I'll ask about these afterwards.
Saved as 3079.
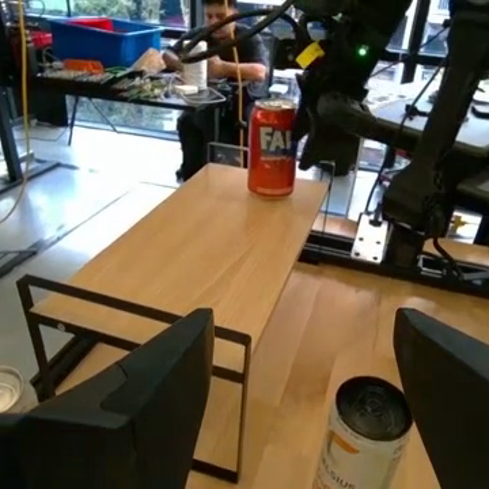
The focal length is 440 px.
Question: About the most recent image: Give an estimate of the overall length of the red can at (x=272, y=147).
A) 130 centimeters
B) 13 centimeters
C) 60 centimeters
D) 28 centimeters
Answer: B

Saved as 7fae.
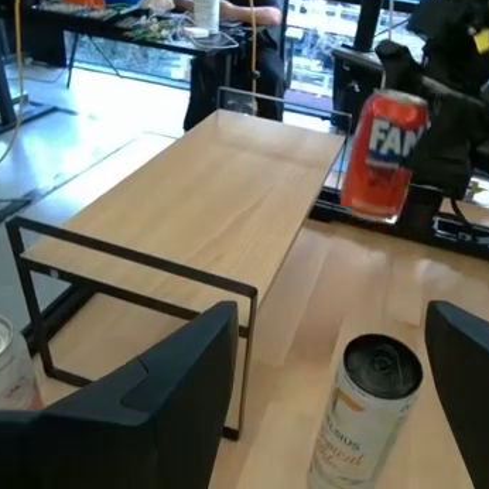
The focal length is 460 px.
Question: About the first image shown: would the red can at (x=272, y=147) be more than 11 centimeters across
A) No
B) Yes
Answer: A

